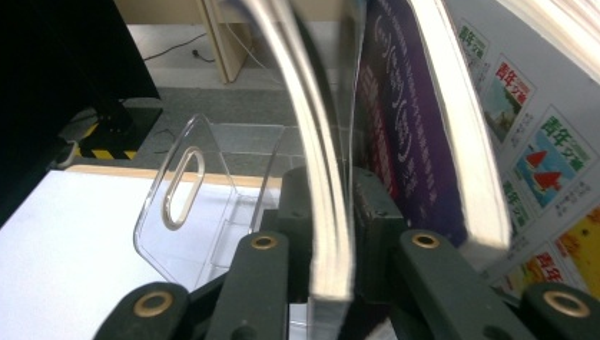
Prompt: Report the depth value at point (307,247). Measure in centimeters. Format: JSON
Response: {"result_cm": 7.6}

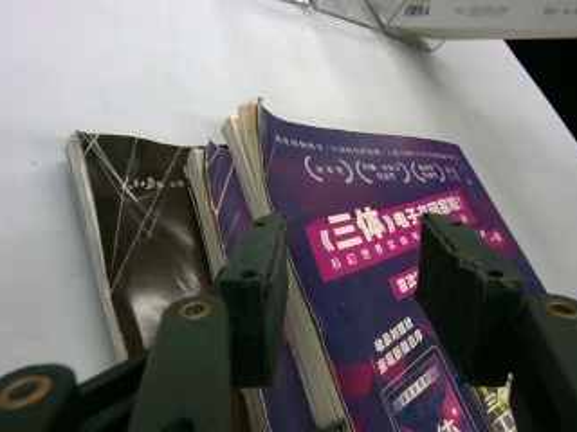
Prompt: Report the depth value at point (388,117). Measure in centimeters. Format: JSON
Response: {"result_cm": 28.3}

